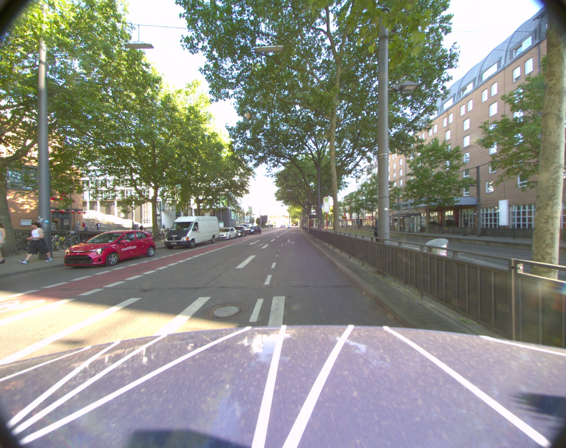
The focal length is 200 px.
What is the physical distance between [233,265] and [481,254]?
1276 centimetres

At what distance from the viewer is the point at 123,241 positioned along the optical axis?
9579mm

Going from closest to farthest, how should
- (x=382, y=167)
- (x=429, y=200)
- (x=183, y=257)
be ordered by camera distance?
(x=382, y=167), (x=183, y=257), (x=429, y=200)

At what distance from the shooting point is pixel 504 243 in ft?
41.3

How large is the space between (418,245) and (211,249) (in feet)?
50.8

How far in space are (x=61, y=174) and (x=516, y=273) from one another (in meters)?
24.8

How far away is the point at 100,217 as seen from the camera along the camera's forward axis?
180 feet

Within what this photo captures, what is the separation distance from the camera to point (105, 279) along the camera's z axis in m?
6.72

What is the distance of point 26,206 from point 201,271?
37918 mm

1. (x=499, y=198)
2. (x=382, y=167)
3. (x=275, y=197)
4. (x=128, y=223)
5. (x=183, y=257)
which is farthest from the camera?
(x=128, y=223)

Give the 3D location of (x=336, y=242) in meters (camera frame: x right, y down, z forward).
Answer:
(2.57, 0.81, 9.74)

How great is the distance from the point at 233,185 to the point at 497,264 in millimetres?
25742

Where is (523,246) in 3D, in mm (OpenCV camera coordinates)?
(13910, 1172, 11540)

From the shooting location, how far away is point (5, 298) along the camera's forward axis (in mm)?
5137

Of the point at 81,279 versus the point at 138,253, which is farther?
the point at 138,253

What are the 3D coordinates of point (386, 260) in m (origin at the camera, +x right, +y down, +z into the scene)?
(2.37, 0.80, 4.59)

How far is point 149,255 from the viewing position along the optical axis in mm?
10686

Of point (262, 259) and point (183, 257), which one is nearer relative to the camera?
point (262, 259)

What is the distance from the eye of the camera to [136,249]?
9748mm

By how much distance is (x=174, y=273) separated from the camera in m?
7.35

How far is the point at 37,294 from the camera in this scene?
535 cm

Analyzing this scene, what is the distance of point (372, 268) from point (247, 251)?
8.88m
